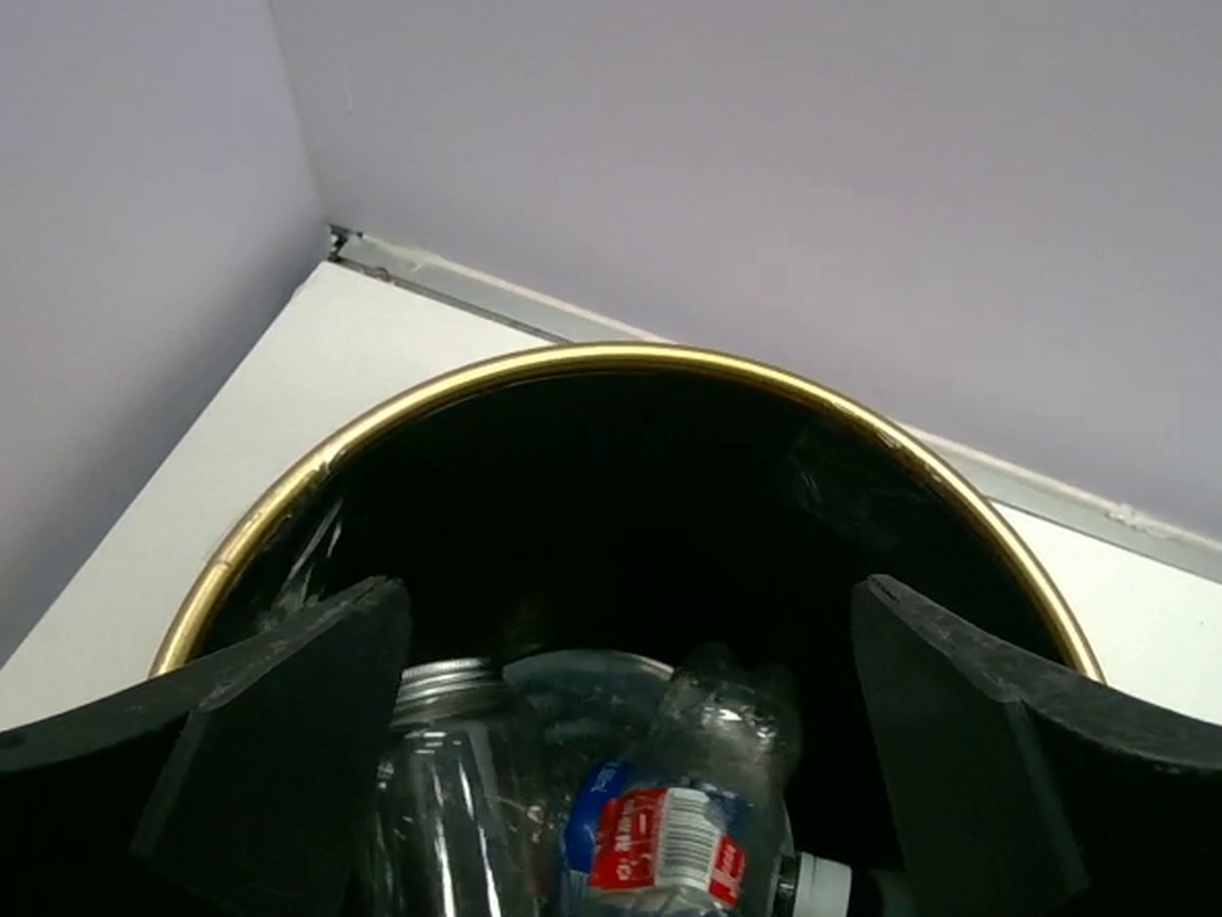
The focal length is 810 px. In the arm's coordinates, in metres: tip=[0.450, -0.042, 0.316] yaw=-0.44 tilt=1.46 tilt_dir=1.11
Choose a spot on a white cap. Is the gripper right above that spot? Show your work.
White cap: at (823, 881)
Spot straight below the gripper: (548, 859)
Error right in the image ≈ 0.105 m
Error up in the image ≈ -0.023 m
Image right, in the arm's axes = (cos(yaw), sin(yaw)) = (cos(-0.44), sin(-0.44)) = (0.905, -0.426)
Image up, in the arm's axes = (-sin(yaw), cos(yaw)) = (0.426, 0.905)
Move = error right × image right + error up × image up = 0.105 × (0.905, -0.426) + (-0.023) × (0.426, 0.905) = (0.085, -0.066) m
New position = tip + move = (0.450, -0.042) + (0.085, -0.066) = (0.535, -0.108) m
Length of the move = √(0.085² + (-0.066)²) = 0.108 m
Lined up (within 0.02 m)? 0.108 ≥ 0.02, so no
